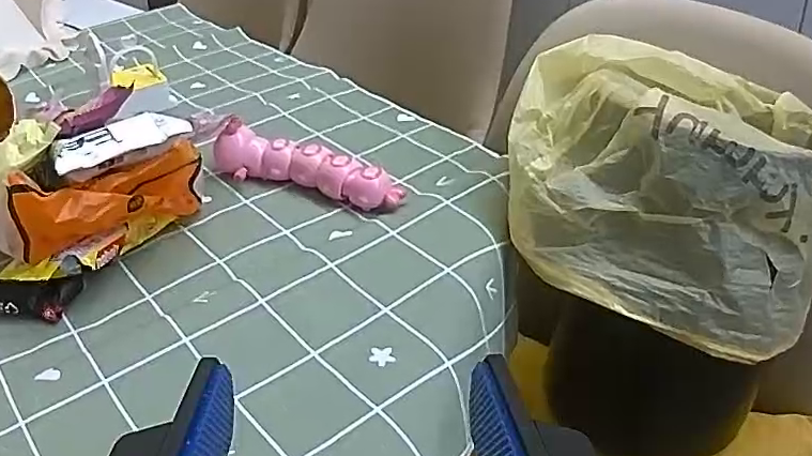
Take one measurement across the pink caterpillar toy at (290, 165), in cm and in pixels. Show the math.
True size ≈ 14.3 cm
Opposite edges: (214, 142), (403, 200)
Size in the image = √((403 - 214)² + (200 - 142)²) = 198 px
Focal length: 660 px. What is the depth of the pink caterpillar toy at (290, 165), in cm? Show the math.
Depth = focal length · true size / size in the image = 660 · 14.3 / 198 = 47.7 cm
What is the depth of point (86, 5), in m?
0.917
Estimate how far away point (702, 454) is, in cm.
44.6
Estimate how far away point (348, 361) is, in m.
0.337
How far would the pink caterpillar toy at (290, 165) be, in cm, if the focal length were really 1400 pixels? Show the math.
Depth = focal length · true size / size in the image = 1400 · 14.3 / 198 = 101.1 cm
